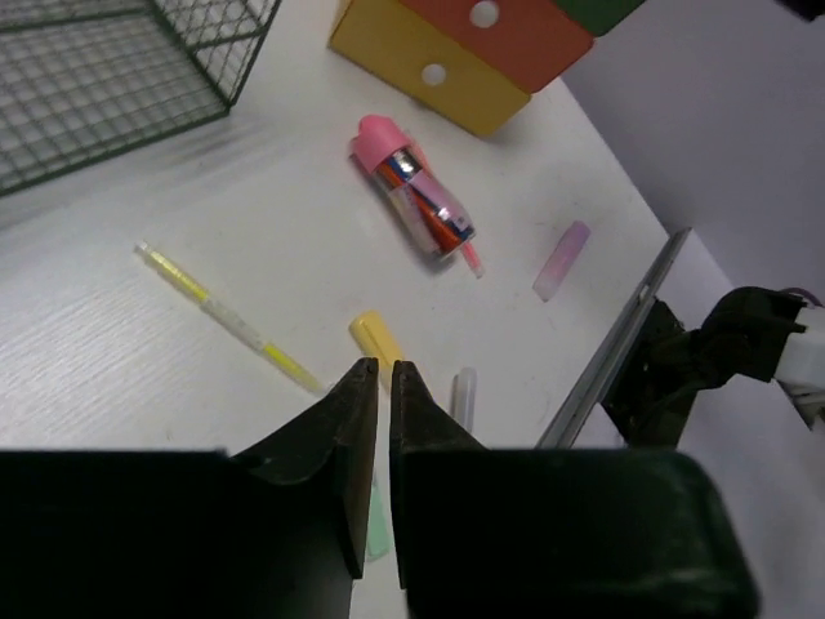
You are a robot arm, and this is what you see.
The yellow marker seen at [377, 334] sits 22.6cm from the gripper's fingertips.
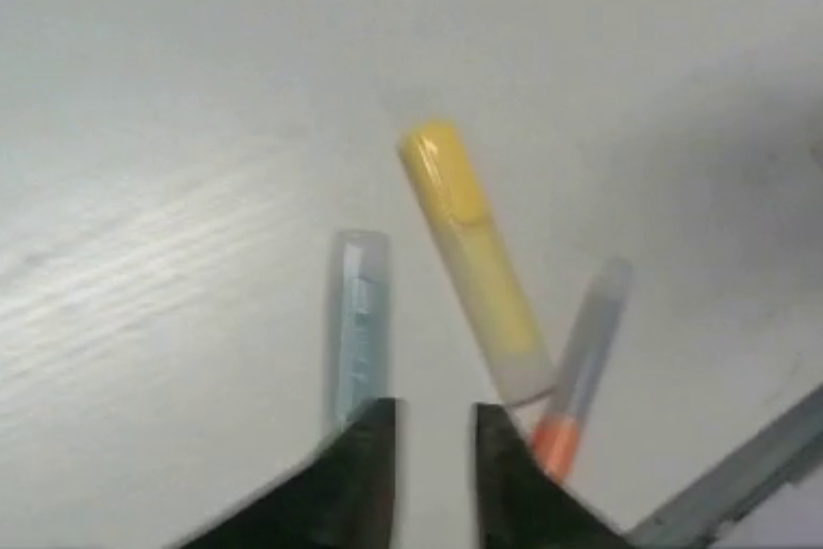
The orange seen at [579, 372] sits 19.7cm from the gripper's fingertips.
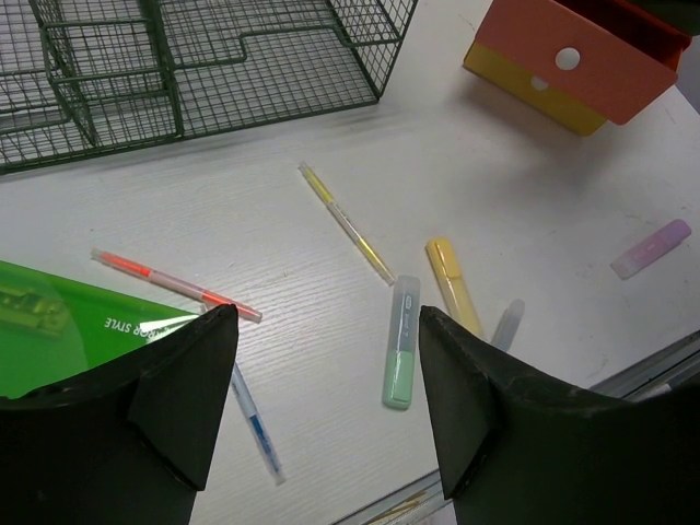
The blue pen seen at [254, 421] sits 22.3cm from the gripper's fingertips.
